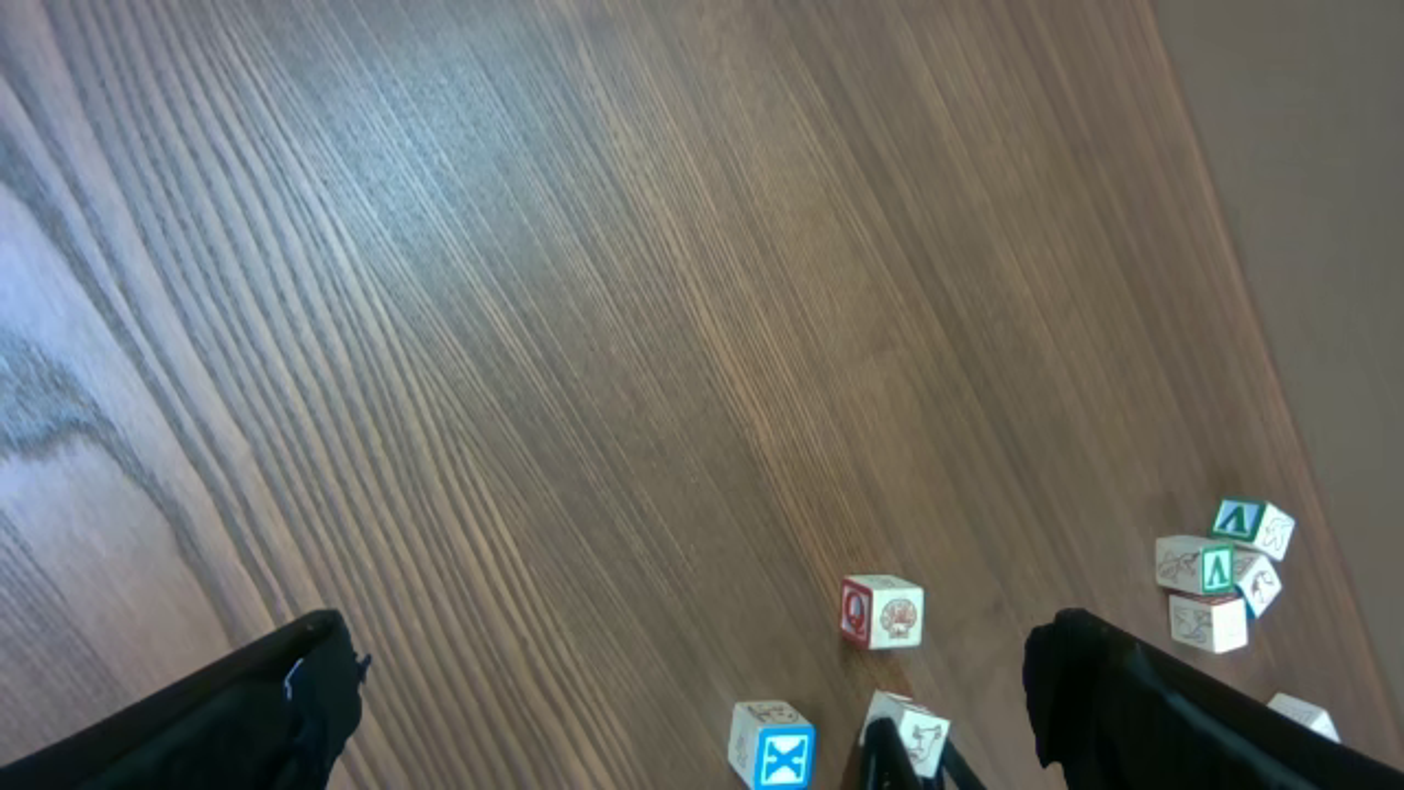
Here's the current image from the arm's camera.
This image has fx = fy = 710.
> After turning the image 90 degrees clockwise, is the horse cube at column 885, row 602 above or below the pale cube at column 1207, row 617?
above
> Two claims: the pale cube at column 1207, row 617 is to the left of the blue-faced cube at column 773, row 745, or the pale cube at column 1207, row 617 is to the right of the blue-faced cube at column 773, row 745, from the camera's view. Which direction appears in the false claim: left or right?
left
